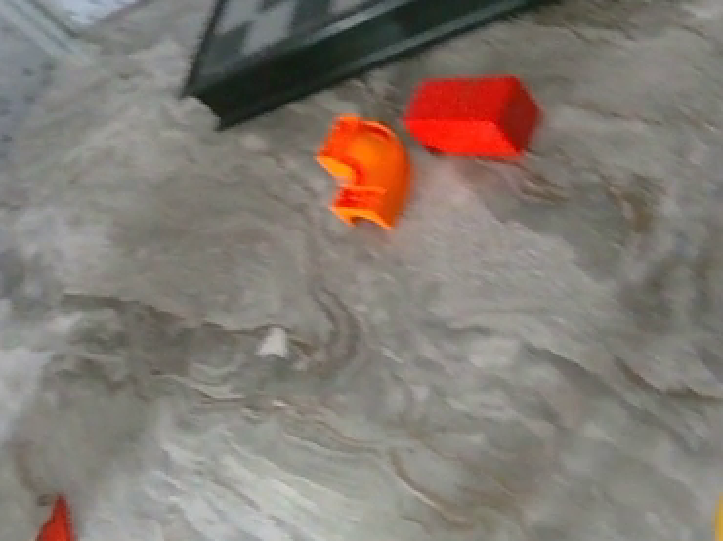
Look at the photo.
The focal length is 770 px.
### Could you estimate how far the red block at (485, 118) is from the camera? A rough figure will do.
365 mm.

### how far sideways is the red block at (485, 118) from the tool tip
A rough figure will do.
Right: 72 mm.

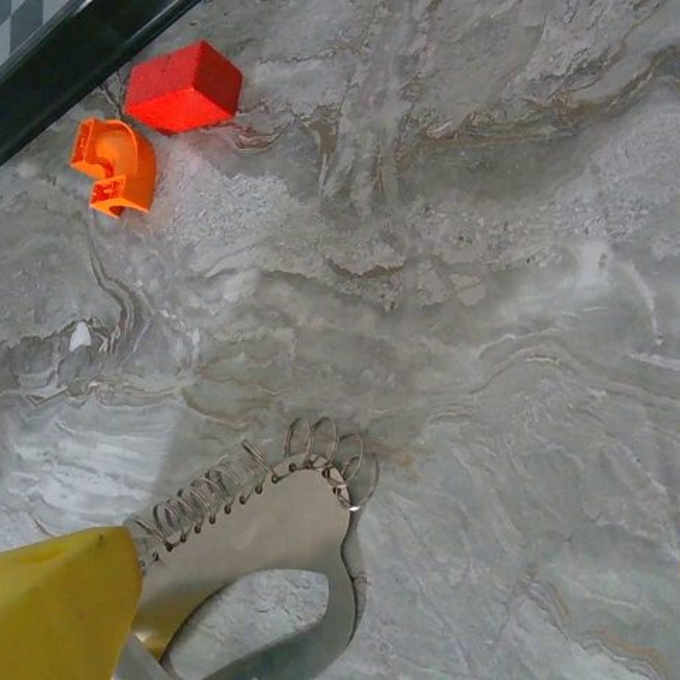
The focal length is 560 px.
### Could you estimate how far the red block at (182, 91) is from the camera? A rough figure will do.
290 mm.

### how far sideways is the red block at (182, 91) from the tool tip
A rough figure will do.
Left: 118 mm.

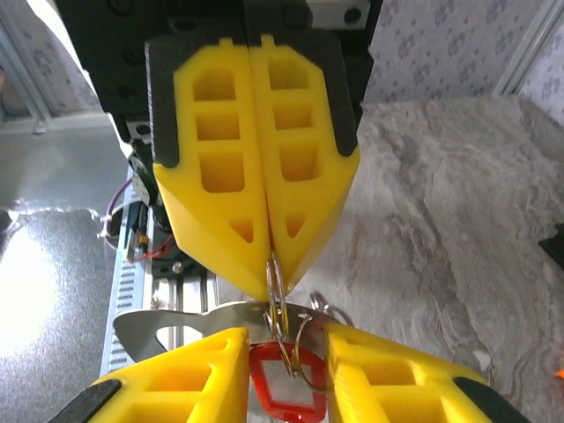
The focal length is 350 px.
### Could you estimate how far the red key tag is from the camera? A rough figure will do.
110 mm.

